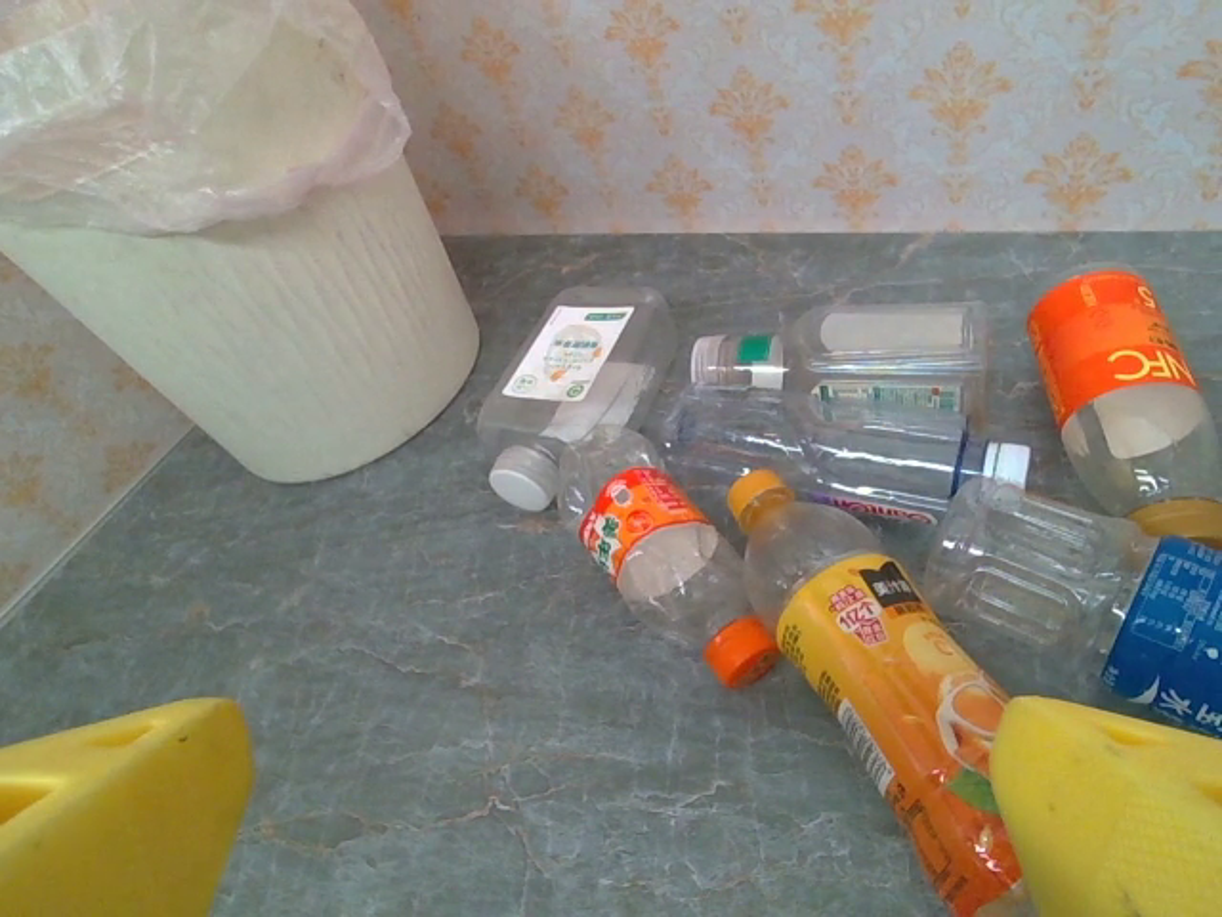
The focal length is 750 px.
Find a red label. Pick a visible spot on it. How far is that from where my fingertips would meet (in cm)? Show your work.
Where the fingertips would meet: at (621, 733), depth ≈ 9.3 cm
Red label: at (638, 501), depth ≈ 36.8 cm
Ahead = object depth - fingertip depth = 36.8 - 9.3 = 27.5 cm
Right of the fingertips ≈ 0.9 cm
Down from the fingertips ≈ -1.1 cm
Total distance = √(ahead² + right² + down²) = √(27.5² + 0.9² + (-1.1)²) = 27.5 cm
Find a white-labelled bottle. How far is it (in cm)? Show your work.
Pixel: (592, 363)
Edges: (502, 498), (646, 289)
Size in the image = √((646 - 502)² + (498 - 289)²) = 254 px
True size ≈ 16.9 cm
Depth = focal length × true size / size in the image = 750 × 16.9 / 254 = 49.9 cm
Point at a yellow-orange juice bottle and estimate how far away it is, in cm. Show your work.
Pixel: (913, 705)
Edges: (838, 718), (953, 644)
Size in the image = √((953 - 838)² + (718 - 644)²) = 137 px
True size ≈ 5.2 cm
Depth = focal length × true size / size in the image = 750 × 5.2 / 137 = 28.5 cm
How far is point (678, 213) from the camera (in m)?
0.635
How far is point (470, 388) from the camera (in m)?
0.572
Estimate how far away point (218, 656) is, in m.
0.459
